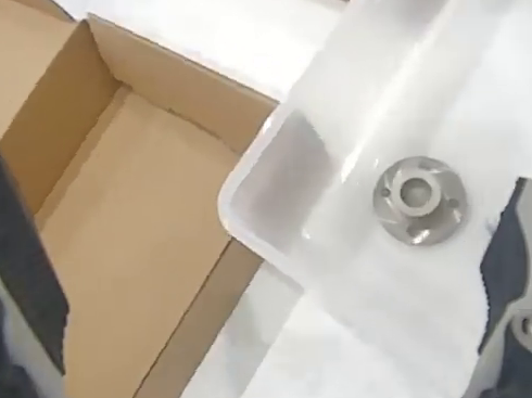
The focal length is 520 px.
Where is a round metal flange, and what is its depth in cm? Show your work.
Pixel: (419, 200)
Opposite edges: (372, 201), (467, 201)
Size in pixels = 467 − 372 = 95 px
Physical size ≈ 5.5 cm
Depth = focal length × physical size ÷ size in pixels = 520 × 5.5 ÷ 95 = 30.1 cm
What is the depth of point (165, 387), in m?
0.319
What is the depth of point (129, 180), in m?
0.411
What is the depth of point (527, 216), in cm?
10.5
